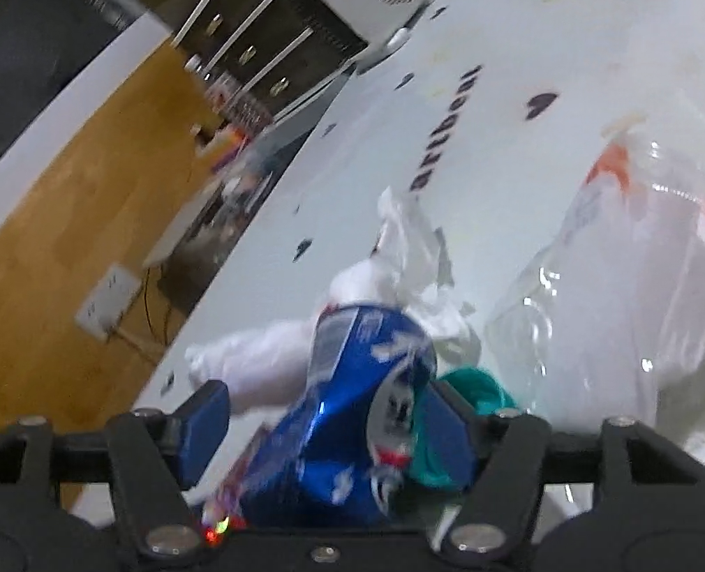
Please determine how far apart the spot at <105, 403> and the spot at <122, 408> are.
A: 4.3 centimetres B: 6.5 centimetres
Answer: A
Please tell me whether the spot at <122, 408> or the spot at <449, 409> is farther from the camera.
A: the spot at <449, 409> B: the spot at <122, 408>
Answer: B
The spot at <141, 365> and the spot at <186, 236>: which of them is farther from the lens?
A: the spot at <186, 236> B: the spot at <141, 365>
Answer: B
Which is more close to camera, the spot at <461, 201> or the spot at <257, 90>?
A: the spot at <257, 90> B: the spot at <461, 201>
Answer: B
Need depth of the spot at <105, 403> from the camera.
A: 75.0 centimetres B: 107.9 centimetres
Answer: B
